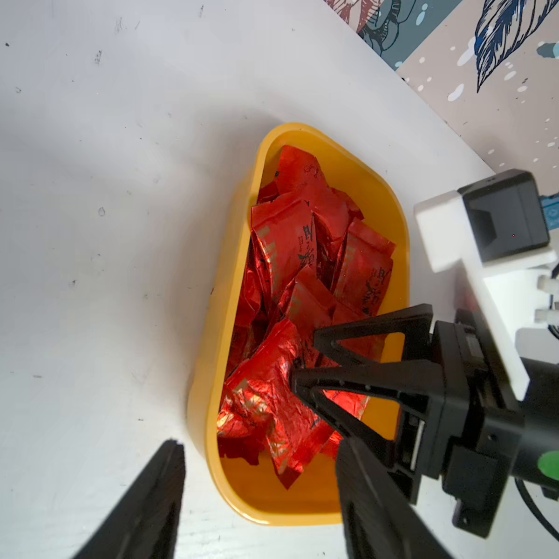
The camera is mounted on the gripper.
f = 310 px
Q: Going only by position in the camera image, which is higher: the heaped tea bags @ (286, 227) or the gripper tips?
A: the heaped tea bags @ (286, 227)
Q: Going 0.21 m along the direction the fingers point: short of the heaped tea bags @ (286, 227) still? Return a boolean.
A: false
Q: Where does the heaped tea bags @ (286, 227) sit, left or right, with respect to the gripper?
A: right
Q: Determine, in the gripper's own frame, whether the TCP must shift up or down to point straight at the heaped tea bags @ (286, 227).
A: up
